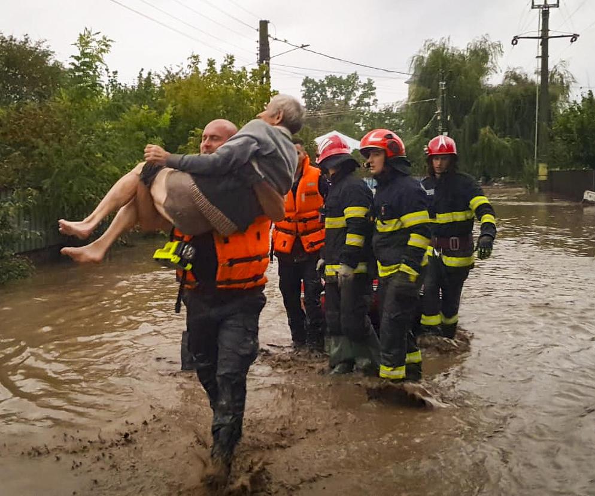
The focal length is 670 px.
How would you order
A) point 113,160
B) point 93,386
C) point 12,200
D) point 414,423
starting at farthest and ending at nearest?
1. point 113,160
2. point 12,200
3. point 93,386
4. point 414,423

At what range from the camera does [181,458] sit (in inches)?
154

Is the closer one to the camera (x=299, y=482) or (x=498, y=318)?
(x=299, y=482)

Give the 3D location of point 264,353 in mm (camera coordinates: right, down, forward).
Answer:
(-308, 992, 6312)

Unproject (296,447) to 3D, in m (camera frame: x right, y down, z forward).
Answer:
(-0.01, 1.22, 4.11)

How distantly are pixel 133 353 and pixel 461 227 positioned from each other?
131 inches

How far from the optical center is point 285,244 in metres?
6.26

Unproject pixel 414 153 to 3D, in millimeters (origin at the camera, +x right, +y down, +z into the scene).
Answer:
(6403, -5158, 36562)

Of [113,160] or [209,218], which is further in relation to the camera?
[113,160]

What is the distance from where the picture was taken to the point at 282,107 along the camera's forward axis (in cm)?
380

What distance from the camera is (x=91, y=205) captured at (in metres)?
11.9

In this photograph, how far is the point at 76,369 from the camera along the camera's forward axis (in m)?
5.75

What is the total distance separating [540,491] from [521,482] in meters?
0.12

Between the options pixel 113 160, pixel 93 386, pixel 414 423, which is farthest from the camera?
pixel 113 160

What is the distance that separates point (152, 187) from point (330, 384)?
262cm

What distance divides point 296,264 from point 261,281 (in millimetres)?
2613

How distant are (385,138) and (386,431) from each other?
88.1 inches

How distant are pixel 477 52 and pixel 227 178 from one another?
38.4m

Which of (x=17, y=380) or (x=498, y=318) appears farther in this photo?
(x=498, y=318)

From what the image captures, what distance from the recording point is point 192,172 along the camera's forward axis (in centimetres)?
332

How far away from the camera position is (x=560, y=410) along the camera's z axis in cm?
463

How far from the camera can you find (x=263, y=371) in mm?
5758

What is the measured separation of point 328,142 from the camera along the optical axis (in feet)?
19.1
